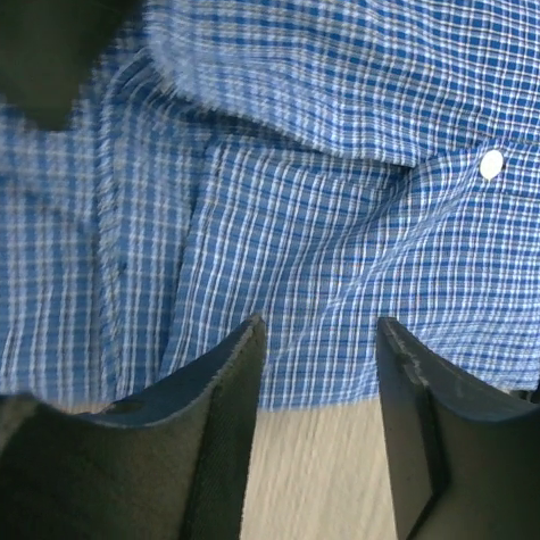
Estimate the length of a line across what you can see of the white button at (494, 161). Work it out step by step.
Physical size ≈ 1.3 cm
Edges: (481, 174), (502, 154)
Apparent size = √((502 - 481)² + (174 - 154)²) = 29 px
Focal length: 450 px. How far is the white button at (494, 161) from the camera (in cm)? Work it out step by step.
Depth = focal length × physical size / apparent size = 450 × 1.3 / 29 = 20.2 cm
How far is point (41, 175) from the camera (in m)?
0.163
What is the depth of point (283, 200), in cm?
18.8
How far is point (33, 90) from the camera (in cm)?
11.5
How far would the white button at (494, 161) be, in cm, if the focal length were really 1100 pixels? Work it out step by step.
Depth = focal length × physical size / apparent size = 1100 × 1.3 / 29 = 49.3 cm
